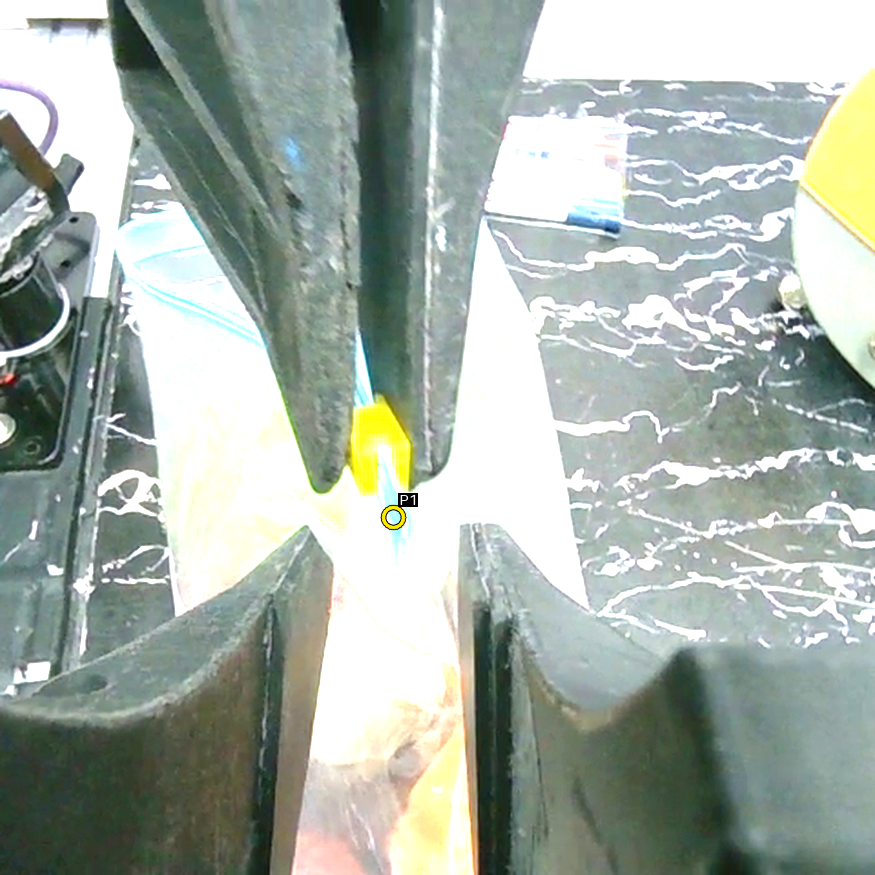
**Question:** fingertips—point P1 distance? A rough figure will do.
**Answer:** About 0.03 meters

